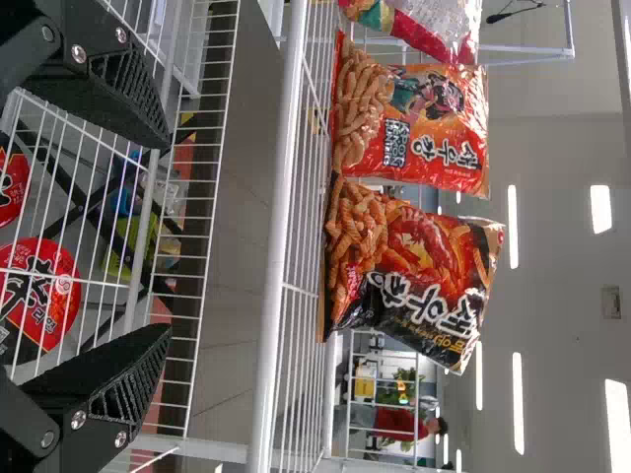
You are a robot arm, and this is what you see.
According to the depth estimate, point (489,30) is 162 cm from the camera.
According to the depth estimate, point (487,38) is 162 cm from the camera.
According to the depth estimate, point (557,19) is 156 cm from the camera.
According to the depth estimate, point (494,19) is 162 cm from the camera.
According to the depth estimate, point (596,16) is 152 cm from the camera.
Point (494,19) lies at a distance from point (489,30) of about 5 cm.
